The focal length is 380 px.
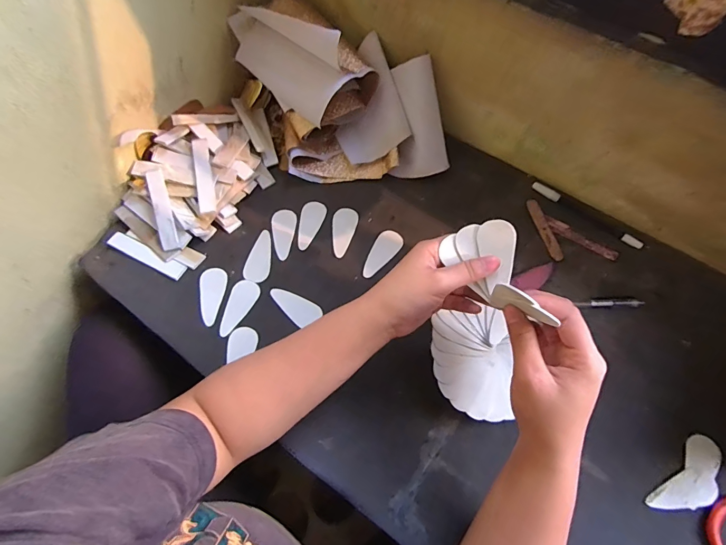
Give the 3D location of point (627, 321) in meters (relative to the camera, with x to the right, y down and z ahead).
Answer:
(0.302, 0.056, 0.434)

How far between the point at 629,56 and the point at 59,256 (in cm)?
65.8

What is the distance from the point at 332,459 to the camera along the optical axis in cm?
38.9

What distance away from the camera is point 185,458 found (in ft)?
0.966

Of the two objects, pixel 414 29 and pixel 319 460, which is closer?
pixel 319 460

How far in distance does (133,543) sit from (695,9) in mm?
523

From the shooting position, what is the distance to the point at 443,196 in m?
0.513

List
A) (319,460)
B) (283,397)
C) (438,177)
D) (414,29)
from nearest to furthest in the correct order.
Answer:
(283,397), (319,460), (414,29), (438,177)

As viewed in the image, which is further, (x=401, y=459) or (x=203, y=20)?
(x=203, y=20)

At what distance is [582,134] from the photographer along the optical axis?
42.9cm

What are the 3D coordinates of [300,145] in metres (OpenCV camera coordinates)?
(-0.085, -0.172, 0.514)

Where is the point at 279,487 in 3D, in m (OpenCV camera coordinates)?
(-0.123, 0.317, 0.561)

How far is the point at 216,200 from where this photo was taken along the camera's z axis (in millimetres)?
481

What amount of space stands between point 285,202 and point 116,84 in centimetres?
22.3

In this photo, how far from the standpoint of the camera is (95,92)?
409 millimetres

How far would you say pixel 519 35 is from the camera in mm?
394

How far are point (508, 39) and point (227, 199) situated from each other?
1.223ft

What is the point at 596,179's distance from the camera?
0.458 metres

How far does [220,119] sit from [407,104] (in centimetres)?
25.6

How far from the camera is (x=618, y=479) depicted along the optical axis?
37.8 centimetres

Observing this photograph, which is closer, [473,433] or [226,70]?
[473,433]

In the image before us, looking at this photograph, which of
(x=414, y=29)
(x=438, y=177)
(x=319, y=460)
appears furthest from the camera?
(x=438, y=177)

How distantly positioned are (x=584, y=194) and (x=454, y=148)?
0.179 m
